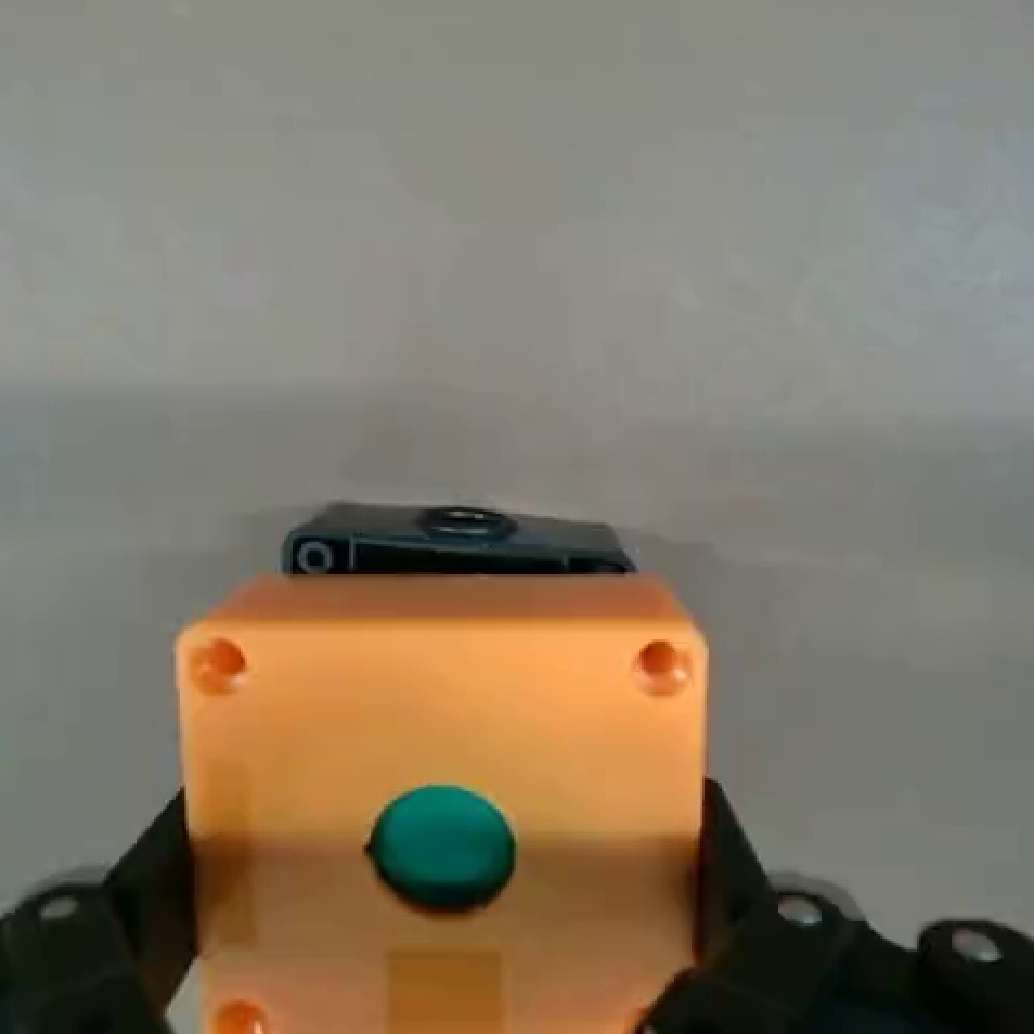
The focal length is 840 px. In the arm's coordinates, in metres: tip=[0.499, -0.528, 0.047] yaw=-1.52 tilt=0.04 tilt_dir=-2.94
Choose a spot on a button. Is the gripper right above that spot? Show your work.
Button: pixel (441, 846)
Going straight down, the gripper lands at: (460, 798)
Offset right in the image ≈ -0.001 m
Offset up in the image ≈ 0.007 m, after correcting for the viewing angle (in raw pixels, the point is below the landing spot)
Image right, in the arm's axes = (cos(yaw), sin(yaw)) = (cos(-1.52), sin(-1.52)) = (0.051, -0.999)
Image up, in the arm's axes = (-sin(yaw), cos(yaw)) = (0.999, 0.051)
Move = offset right × image right + offset up × image up = -0.001 × (0.051, -0.999) + 0.007 × (0.999, 0.051) = (0.007, 0.001) m
Target = tip + move = (0.499, -0.528) + (0.007, 0.001) = (0.506, -0.527) m
Length of the move = √(0.007² + 0.001²) = 0.007 m
Lined up (within 0.02 m)? 0.007 < 0.02, so yes
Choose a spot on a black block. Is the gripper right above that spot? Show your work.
Black block: pixel (458, 540)
Going straight down, the gripper lands at: (460, 798)
Offset right in the image ≈ -0.001 m
Offset up in the image ≈ 0.044 m
Image right, in the arm's axes = (cos(yaw), sin(yaw)) = (cos(-1.52), sin(-1.52)) = (0.051, -0.999)
Image up, in the arm's axes = (-sin(yaw), cos(yaw)) = (0.999, 0.051)
Move = offset right × image right + offset up × image up = -0.001 × (0.051, -0.999) + 0.044 × (0.999, 0.051) = (0.044, 0.003) m
Target = tip + move = (0.499, -0.528) + (0.044, 0.003) = (0.543, -0.525) m
Length of the move = √(0.044² + 0.003²) = 0.044 m
Lined up (within 0.02 m)? 0.044 ≥ 0.02, so no
